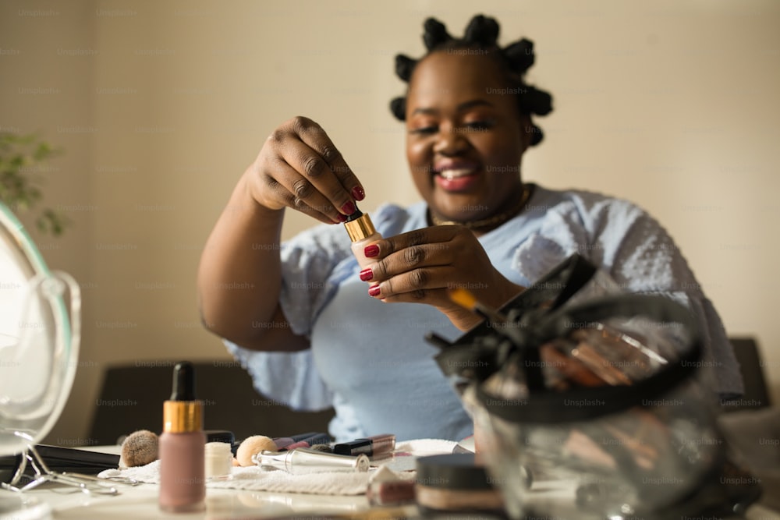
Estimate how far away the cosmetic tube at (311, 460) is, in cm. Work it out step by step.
Edge pixels: (252, 460), (370, 461)
Real size across the view: about 9.0 cm
Size in pixels = sqrt((370 - 252)^2 + (461 - 460)^2) = 118 px
Focal length: about 720 px
Depth = focal length * real size / size in pixels = 720 * 9.0 / 118 = 54.9 cm
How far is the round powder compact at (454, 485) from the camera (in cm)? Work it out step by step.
Edge pixels: (415, 495), (500, 495)
Real size across the view: about 4.5 cm
Size in pixels = 500 - 415 = 85 px
Depth = focal length * real size / size in pixels = 720 * 4.5 / 85 = 38.1 cm
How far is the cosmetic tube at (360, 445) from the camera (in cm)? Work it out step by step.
Edge pixels: (332, 452), (395, 440)
Real size across the view: about 5.5 cm
Size in pixels = sqrt((395 - 332)^2 + (452 - 440)^2) = 64 px
Depth = focal length * real size / size in pixels = 720 * 5.5 / 64 = 61.9 cm
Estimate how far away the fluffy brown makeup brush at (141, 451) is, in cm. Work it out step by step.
Edge pixels: (121, 449), (159, 449)
Real size across the view: about 3.2 cm
Size in pixels = 159 - 121 = 38 px
Depth = focal length * real size / size in pixels = 720 * 3.2 / 38 = 60.6 cm
